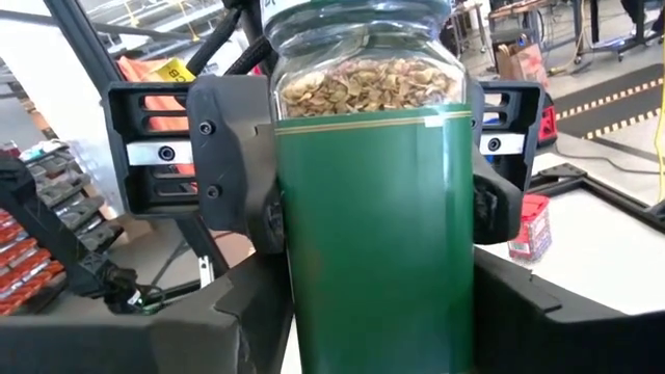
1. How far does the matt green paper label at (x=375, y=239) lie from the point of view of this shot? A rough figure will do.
about 0.07 meters
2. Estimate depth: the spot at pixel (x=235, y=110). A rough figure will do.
about 0.11 meters
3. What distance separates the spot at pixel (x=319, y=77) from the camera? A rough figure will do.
about 0.07 meters
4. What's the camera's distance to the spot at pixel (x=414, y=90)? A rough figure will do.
about 0.07 meters
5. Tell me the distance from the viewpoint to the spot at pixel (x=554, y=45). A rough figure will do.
about 3.97 meters
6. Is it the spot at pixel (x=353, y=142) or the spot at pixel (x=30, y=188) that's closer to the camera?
the spot at pixel (x=353, y=142)
